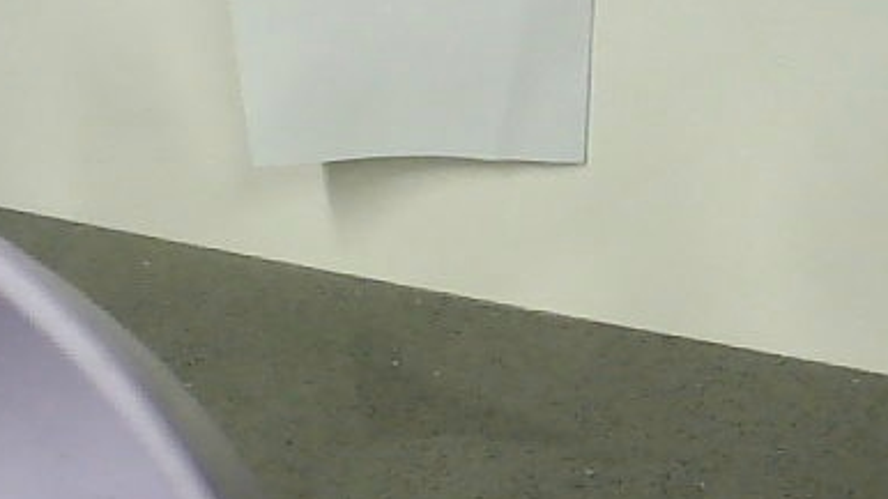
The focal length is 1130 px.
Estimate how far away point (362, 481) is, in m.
0.659
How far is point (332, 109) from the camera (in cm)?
70.1
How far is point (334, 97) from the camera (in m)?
0.695
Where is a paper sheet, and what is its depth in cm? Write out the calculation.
Location: (415, 31)
Edges: (235, 35), (587, 35)
Size in the image = 587 - 235 = 352 px
Real size: about 20.4 cm
Depth = focal length * real size / size in the image = 1130 * 20.4 / 352 = 65.5 cm
